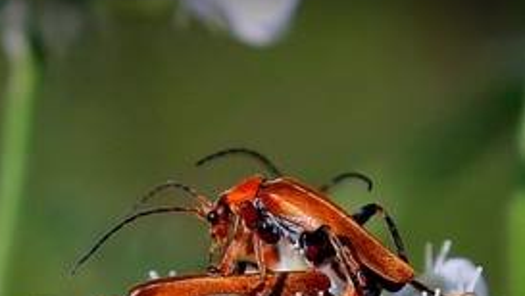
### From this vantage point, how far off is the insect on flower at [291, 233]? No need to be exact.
about 0.08 m

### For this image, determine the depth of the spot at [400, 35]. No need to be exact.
about 0.12 m

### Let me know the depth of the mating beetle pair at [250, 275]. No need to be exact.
about 0.08 m

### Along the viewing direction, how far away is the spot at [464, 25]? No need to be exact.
about 0.12 m

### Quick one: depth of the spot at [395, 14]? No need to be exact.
about 0.12 m

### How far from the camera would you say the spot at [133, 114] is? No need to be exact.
about 0.12 m

